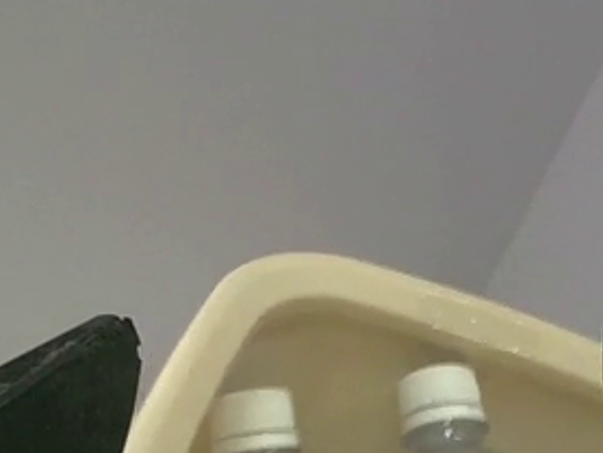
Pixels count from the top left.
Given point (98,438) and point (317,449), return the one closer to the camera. Checking point (98,438) against point (317,449), the one with less depth is point (98,438).
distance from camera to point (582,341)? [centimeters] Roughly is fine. The photo places point (582,341) at a depth of 31 centimeters.
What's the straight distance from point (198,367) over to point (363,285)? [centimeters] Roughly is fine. The real-world distance between point (198,367) and point (363,285) is approximately 8 centimeters.
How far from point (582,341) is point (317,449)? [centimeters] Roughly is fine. distance from point (317,449) to point (582,341) is roughly 11 centimeters
